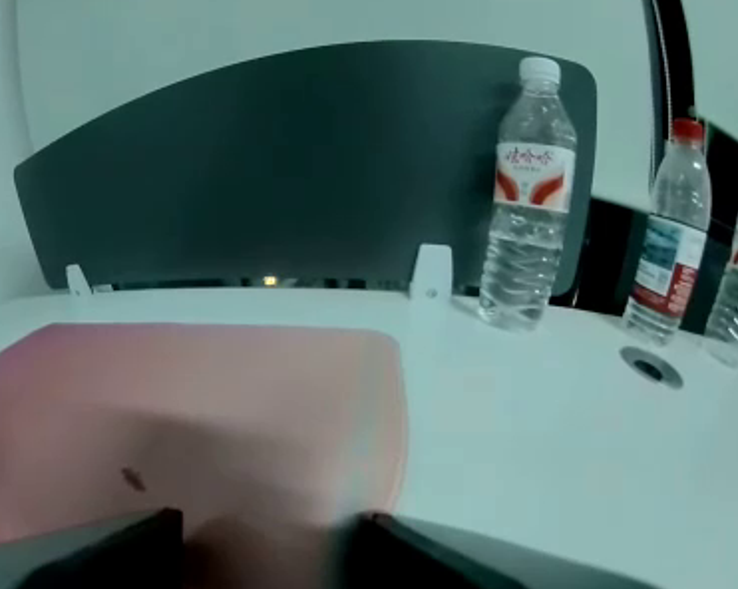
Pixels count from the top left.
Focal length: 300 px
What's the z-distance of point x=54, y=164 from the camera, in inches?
11.4 inches
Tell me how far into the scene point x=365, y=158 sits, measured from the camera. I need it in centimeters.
30.1 centimeters
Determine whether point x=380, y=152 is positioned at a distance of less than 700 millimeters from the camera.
yes
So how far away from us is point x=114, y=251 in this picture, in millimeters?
342 millimeters
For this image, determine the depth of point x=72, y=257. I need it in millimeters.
345 millimeters
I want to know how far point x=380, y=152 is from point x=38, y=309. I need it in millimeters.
581 millimeters
